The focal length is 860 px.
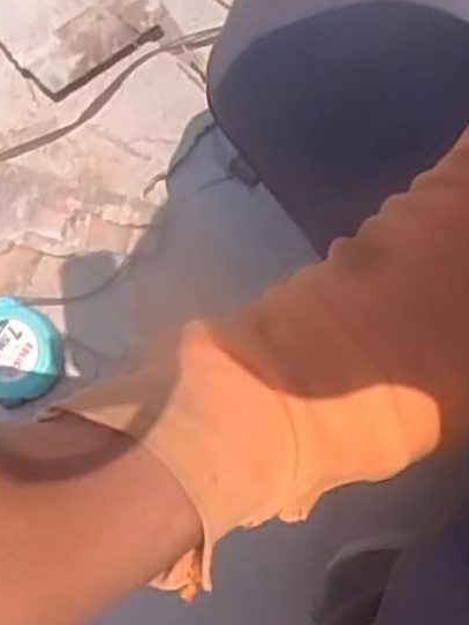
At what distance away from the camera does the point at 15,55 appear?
2.433ft

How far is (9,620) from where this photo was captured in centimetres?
17.6

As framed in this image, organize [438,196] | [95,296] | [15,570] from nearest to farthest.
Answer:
[15,570], [438,196], [95,296]

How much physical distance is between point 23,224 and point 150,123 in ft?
0.47

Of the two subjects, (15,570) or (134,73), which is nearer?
(15,570)

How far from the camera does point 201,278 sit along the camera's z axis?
0.72 metres

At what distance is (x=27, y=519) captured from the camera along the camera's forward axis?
185mm

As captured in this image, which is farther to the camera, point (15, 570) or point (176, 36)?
point (176, 36)

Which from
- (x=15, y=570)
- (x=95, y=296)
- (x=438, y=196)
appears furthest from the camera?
(x=95, y=296)

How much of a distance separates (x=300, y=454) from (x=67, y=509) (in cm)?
7.0

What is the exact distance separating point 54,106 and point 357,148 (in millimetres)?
336

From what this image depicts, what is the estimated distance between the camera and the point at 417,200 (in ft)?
1.01

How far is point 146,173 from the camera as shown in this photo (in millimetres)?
734

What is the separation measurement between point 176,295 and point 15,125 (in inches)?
8.24

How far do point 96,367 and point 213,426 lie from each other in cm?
50.8

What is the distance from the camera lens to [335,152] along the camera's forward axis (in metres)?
0.51

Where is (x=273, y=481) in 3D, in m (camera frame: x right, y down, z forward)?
(0.010, 0.045, 0.231)

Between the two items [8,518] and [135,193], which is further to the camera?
[135,193]

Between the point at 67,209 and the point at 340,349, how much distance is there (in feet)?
1.60

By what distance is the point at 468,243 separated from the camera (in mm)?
282

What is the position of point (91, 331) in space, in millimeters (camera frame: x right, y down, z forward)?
(-119, 16, 704)

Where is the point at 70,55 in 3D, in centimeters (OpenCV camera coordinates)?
(-14.2, -22.2, 73.7)

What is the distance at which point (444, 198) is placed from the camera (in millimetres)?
304
